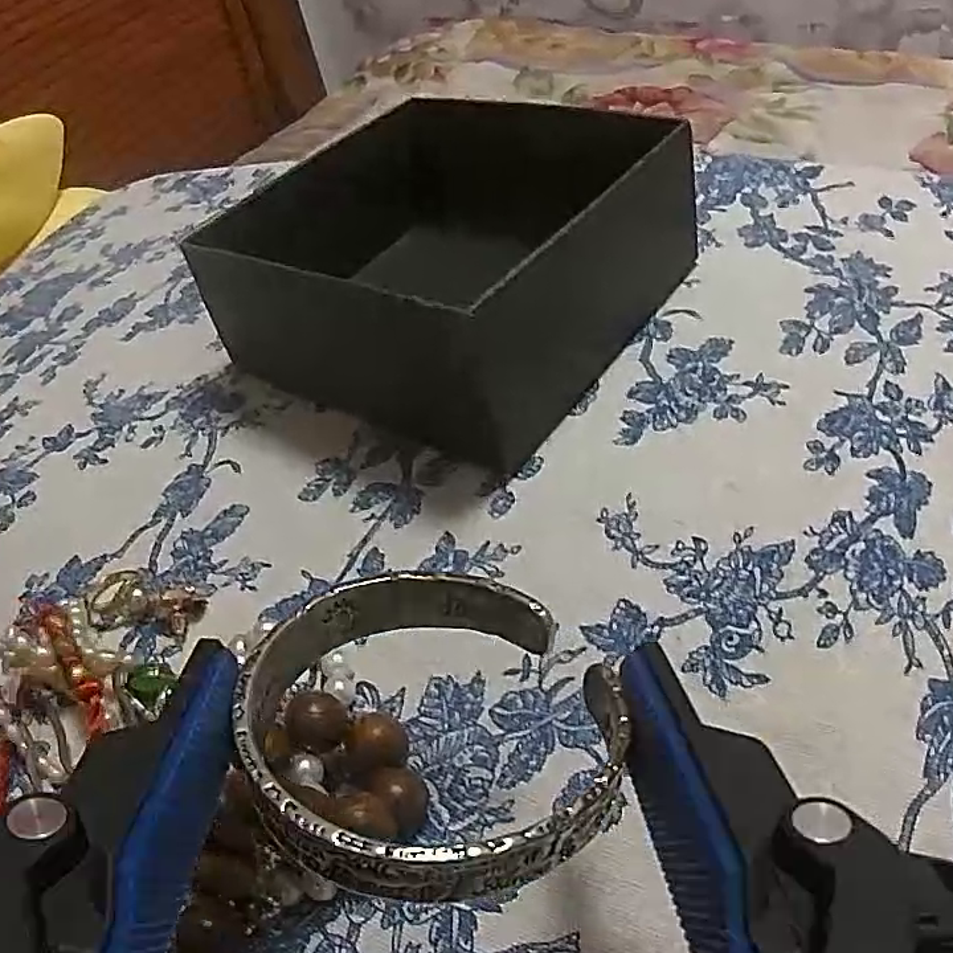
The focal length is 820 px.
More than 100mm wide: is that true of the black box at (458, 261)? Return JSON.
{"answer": true}
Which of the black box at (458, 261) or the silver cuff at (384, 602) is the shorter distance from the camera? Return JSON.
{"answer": "silver cuff"}
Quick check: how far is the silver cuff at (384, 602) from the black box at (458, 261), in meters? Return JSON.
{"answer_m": 0.209}
